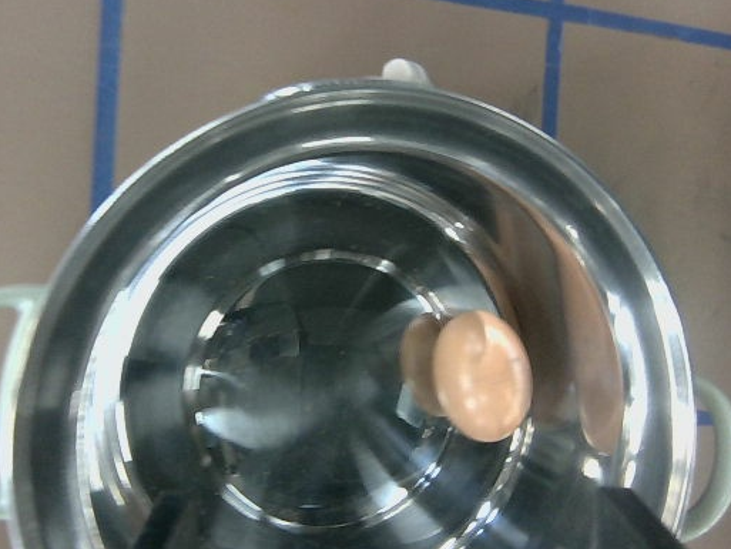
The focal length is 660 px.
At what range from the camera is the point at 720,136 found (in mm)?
395

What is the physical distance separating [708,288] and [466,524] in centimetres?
21.1

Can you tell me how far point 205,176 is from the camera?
209mm

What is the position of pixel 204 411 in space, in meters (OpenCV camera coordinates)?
(-0.072, 0.062, 0.295)

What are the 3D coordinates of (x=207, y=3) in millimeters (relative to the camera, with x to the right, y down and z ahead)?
(-73, -125, 301)

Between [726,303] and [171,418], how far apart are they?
32.6cm

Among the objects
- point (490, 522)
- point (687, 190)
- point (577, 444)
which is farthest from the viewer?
point (687, 190)

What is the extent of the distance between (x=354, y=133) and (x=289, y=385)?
0.137m

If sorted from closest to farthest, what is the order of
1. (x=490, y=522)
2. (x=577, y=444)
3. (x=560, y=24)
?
1. (x=577, y=444)
2. (x=490, y=522)
3. (x=560, y=24)

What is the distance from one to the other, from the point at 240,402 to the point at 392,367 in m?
0.074

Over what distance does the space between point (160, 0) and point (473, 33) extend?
0.157 meters

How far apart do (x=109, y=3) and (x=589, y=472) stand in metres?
0.286

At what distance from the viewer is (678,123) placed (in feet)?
1.264

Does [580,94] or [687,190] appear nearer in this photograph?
[580,94]

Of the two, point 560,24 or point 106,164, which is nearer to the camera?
point 106,164

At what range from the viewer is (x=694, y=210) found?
0.392 metres

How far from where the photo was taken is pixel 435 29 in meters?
0.336

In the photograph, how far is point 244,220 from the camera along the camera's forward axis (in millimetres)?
275

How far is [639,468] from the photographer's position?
24.8 centimetres

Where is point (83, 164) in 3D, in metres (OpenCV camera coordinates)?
(-0.126, -0.049, 0.289)

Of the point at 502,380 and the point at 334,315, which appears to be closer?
the point at 502,380

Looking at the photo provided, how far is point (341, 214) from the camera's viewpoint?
11.55 inches

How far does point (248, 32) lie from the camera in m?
0.307
